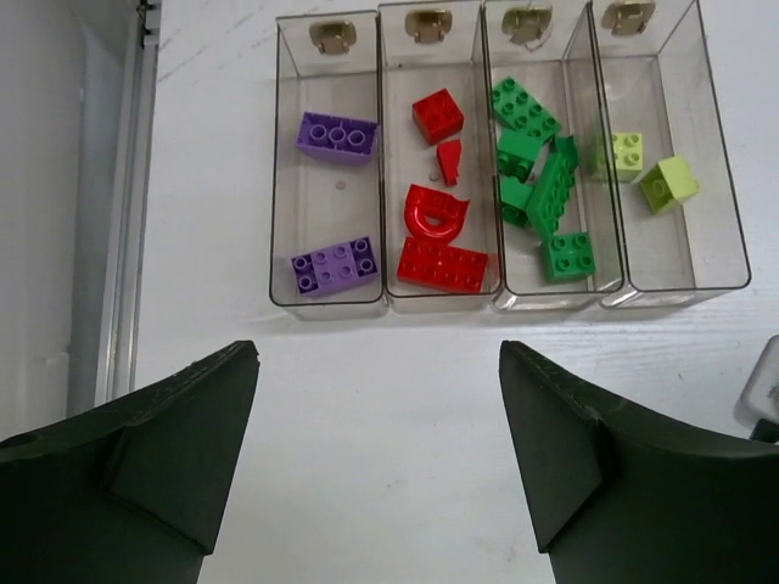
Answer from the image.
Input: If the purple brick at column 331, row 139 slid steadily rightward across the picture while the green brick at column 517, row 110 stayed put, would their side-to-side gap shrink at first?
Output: yes
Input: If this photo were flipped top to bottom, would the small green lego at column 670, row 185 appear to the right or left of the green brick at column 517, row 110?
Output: right
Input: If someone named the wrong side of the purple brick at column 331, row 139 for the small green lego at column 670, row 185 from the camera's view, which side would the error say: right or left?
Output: left
